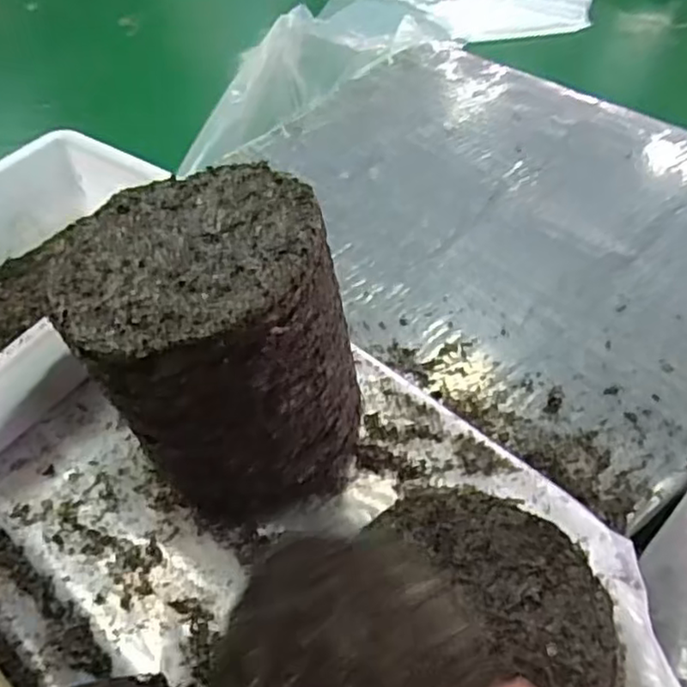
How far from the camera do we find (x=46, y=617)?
1.829 feet

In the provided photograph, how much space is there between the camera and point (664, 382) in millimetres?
760

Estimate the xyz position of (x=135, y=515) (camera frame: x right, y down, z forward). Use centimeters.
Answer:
(-18.6, 15.4, 60.8)

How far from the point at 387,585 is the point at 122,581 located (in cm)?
30.3

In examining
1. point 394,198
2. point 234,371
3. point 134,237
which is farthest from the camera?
point 394,198

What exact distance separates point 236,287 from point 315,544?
17.5 centimetres

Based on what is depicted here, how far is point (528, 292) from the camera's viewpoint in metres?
0.86

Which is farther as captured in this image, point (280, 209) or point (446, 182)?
point (446, 182)

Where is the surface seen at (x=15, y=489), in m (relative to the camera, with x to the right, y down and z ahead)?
(-0.306, 0.137, 0.635)

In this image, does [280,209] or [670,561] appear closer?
[280,209]

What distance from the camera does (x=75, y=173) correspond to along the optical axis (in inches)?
33.43

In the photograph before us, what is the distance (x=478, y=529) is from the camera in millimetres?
519

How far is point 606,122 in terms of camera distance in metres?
1.07

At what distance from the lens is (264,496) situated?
1.899 feet

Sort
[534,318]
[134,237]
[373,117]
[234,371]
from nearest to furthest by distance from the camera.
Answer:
[234,371] → [134,237] → [534,318] → [373,117]

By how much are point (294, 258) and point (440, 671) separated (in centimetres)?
26.7

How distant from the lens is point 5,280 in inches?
31.35

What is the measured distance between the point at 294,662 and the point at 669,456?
0.48 m

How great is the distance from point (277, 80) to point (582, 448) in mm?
961

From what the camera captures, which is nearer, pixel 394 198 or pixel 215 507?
pixel 215 507

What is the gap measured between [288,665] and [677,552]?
1.290ft

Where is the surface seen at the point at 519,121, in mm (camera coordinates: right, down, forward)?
(283, -358, 1098)

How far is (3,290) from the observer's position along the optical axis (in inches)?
30.56
